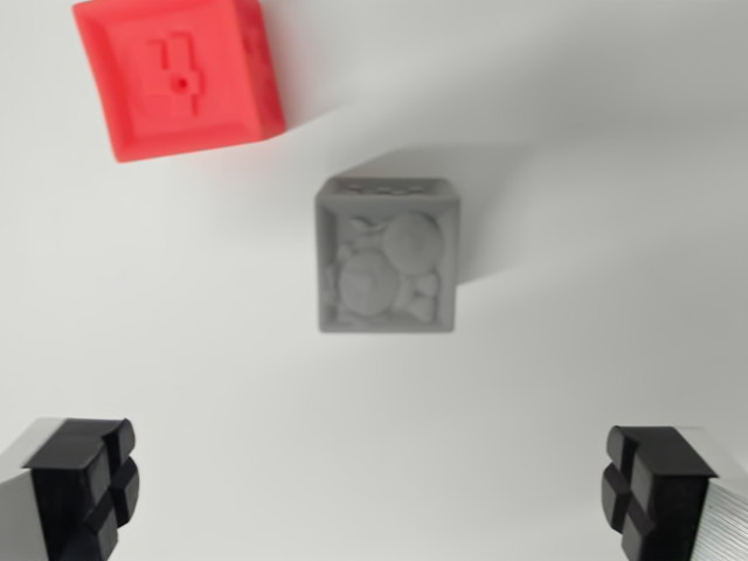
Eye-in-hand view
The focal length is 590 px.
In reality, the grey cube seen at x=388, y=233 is 5.2 centimetres wide.
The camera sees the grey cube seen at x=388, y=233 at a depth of 22.3 centimetres.
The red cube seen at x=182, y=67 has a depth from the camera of 20.8 centimetres.
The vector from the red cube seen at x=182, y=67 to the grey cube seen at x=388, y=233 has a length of 9.3 centimetres.
